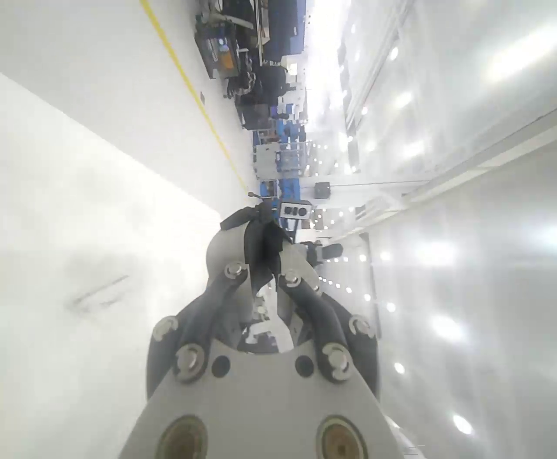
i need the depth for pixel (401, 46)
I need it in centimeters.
650.5 centimeters.
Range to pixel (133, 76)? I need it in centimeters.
128.4 centimeters.
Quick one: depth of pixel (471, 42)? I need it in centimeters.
473.5 centimeters.
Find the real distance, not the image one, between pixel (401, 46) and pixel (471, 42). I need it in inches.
94.5 inches.
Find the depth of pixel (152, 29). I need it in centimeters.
149.9 centimeters.
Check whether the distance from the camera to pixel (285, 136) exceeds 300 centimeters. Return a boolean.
True
